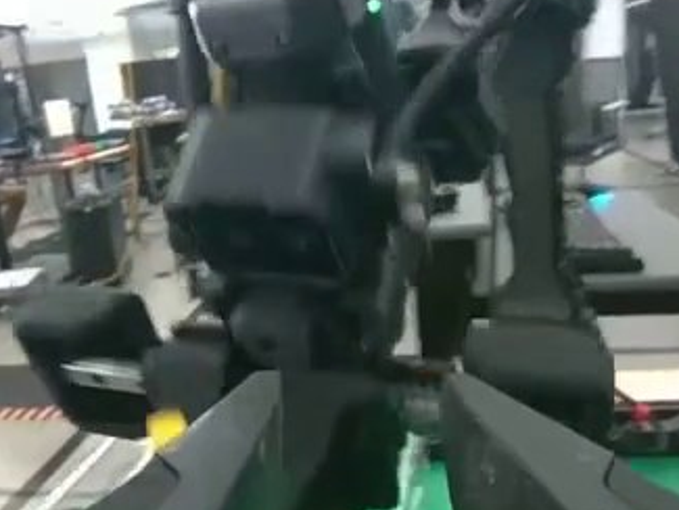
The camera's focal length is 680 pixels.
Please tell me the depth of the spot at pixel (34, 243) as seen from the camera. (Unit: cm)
480.2
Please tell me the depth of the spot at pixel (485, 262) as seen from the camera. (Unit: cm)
93.5
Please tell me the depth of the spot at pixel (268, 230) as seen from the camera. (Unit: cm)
19.1
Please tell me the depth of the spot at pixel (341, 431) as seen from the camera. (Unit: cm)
19.0
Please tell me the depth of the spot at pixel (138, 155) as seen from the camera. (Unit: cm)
487.5
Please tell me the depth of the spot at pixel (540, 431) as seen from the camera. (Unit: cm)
8.3
